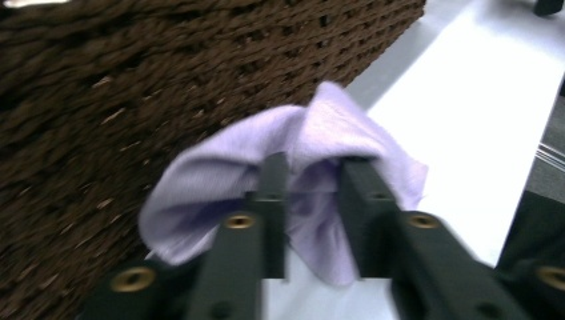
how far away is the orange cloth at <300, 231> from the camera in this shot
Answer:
No orange cloth in view, so I can't say.
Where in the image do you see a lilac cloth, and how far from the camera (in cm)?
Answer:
<220, 194>, 9.6 cm
